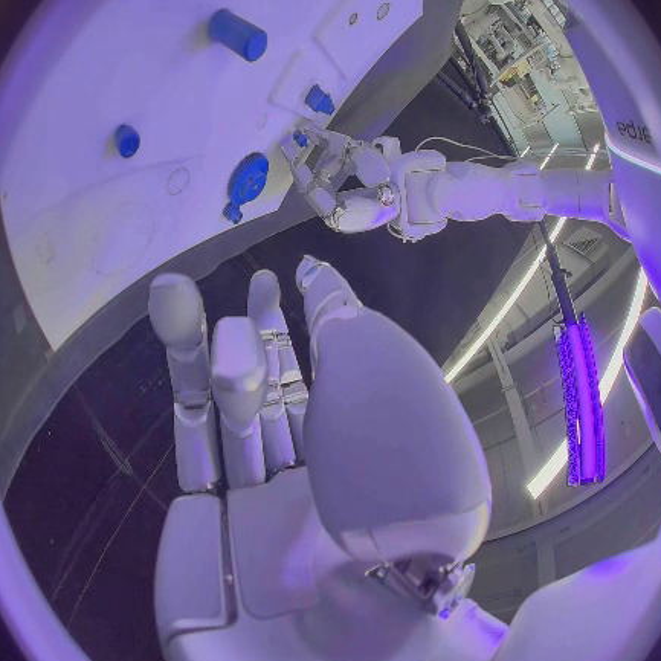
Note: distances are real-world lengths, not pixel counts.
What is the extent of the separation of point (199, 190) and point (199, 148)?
44 mm

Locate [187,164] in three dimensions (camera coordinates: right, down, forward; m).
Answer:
(-0.127, -0.119, 0.134)

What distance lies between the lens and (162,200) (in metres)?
0.136

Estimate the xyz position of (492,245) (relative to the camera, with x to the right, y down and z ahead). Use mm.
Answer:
(897, -392, 899)

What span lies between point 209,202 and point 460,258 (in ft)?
3.748

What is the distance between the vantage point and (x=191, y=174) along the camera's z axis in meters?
0.148

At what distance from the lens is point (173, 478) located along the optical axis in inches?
19.73

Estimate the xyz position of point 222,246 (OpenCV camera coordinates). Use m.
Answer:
(-0.180, -0.113, 0.306)

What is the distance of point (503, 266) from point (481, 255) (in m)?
0.177

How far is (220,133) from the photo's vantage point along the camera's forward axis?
142 mm

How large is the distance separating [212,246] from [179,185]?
142mm

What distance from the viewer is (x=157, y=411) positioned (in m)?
0.520

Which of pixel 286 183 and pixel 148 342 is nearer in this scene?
pixel 286 183

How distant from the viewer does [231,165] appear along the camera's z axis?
0.189 metres

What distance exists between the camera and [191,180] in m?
0.153

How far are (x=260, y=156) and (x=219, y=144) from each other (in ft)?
0.228

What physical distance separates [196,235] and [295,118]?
175 mm

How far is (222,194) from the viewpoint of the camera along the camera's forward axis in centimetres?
21.1

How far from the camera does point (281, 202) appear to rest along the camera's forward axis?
397 millimetres
